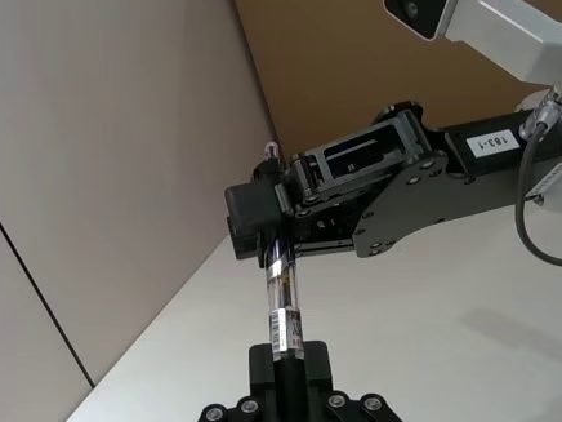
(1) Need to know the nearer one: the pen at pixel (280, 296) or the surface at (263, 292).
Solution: The pen at pixel (280, 296).
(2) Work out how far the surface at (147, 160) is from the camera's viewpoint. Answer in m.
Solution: Roughly 0.682 metres.
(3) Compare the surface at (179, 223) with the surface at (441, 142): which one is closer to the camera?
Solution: The surface at (441, 142).
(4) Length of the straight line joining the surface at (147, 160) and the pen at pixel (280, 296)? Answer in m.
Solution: Roughly 0.546 metres.
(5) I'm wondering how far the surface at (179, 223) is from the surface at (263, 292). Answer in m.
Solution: Roughly 0.166 metres.
